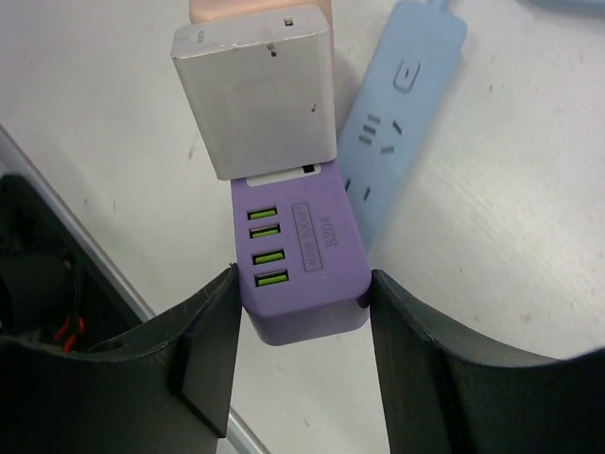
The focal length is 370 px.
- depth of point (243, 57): 125 millimetres.
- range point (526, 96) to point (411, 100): 74 millimetres.
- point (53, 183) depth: 312 millimetres.
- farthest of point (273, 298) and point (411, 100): Point (411, 100).
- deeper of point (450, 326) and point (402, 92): Point (402, 92).
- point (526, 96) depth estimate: 221 millimetres.
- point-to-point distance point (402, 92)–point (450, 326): 160 millimetres.
